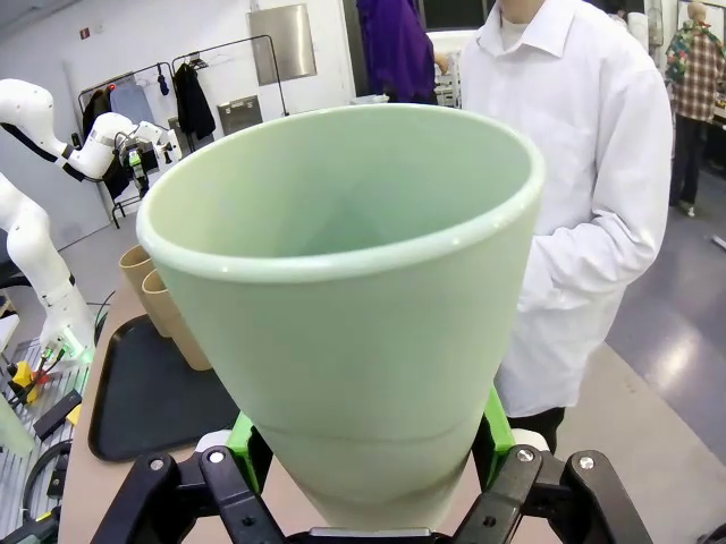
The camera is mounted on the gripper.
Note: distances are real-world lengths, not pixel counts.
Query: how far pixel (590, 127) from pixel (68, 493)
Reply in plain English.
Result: Roughly 849 mm in a straight line.
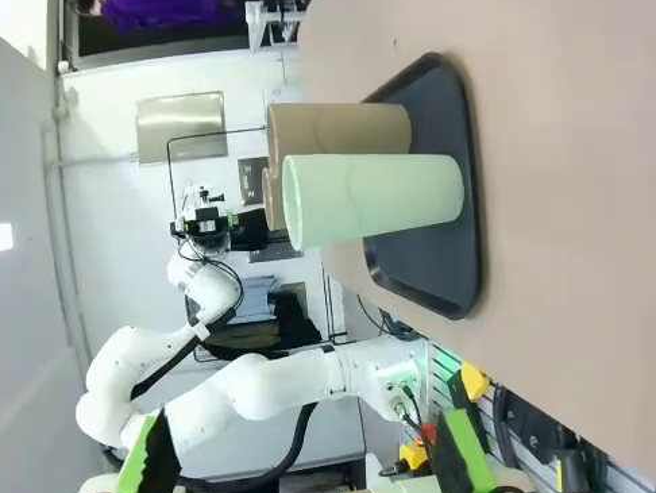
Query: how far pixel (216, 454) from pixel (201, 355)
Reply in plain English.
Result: Roughly 961 mm in a straight line.
